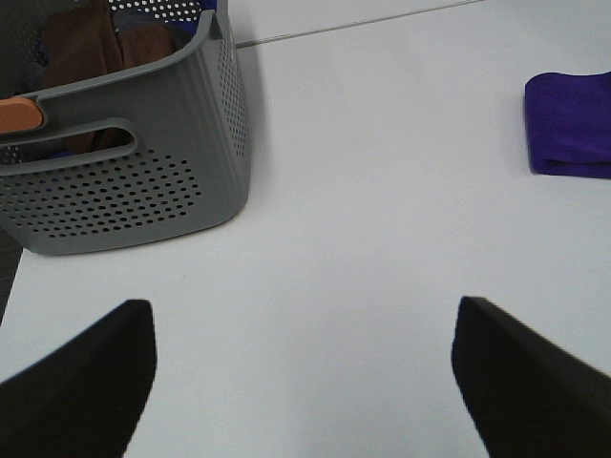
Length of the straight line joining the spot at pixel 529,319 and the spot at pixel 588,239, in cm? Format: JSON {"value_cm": 10.2}
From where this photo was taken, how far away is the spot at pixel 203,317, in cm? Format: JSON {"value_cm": 41.1}
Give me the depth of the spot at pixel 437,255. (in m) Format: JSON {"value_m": 0.428}
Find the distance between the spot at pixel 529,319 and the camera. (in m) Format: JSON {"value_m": 0.386}
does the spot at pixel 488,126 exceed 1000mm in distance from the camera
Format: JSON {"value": false}
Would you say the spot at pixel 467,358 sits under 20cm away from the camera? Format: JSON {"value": true}
